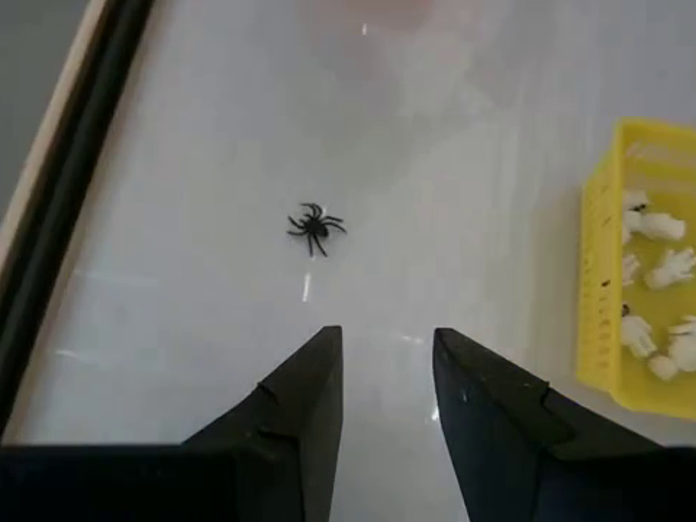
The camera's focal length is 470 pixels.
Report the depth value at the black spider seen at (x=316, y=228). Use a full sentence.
The distance between the lens and the black spider seen at (x=316, y=228) is 28.3 cm.
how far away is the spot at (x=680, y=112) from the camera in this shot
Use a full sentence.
Looking through the camera, the spot at (x=680, y=112) is about 32.3 cm away.
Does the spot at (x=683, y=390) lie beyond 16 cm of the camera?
yes
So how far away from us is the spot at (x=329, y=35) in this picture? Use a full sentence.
In camera coordinates, the spot at (x=329, y=35) has a depth of 32.6 cm.
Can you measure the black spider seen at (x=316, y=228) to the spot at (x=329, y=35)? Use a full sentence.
Measured point to point, the black spider seen at (x=316, y=228) and the spot at (x=329, y=35) are 14.3 cm apart.
